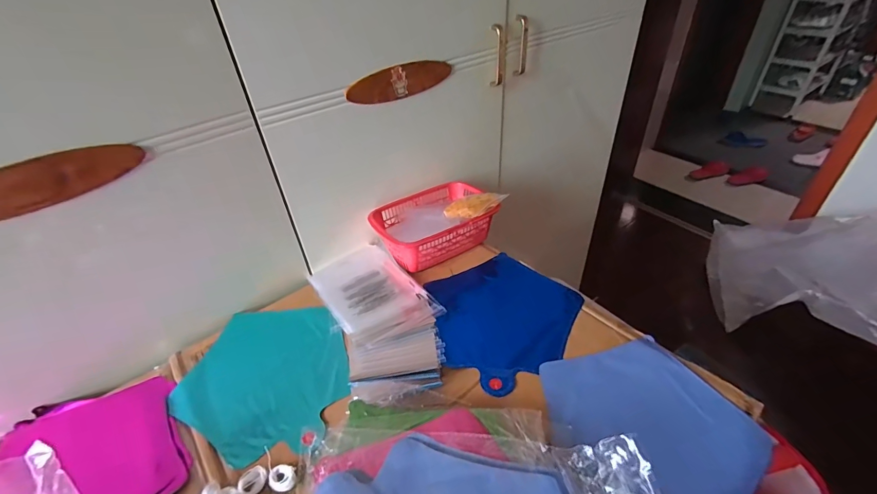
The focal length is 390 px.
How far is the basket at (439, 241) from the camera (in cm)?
70.4
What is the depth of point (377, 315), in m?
0.575
